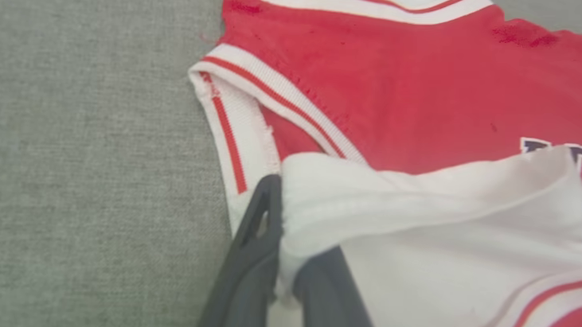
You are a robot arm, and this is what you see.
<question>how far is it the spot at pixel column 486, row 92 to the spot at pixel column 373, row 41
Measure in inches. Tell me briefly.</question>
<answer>Around 2.7 in, point to point.</answer>
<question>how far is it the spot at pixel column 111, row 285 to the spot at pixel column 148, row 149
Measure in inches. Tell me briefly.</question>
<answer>Around 2.0 in, point to point.</answer>
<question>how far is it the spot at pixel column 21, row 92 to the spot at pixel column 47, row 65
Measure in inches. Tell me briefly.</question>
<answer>Around 0.6 in, point to point.</answer>
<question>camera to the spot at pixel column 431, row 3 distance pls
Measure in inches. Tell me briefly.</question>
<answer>Around 9.2 in.</answer>
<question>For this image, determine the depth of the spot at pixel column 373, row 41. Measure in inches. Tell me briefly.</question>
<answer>It's about 8.1 in away.</answer>
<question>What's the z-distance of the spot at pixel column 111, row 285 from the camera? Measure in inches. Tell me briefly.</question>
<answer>It's 4.9 in away.</answer>
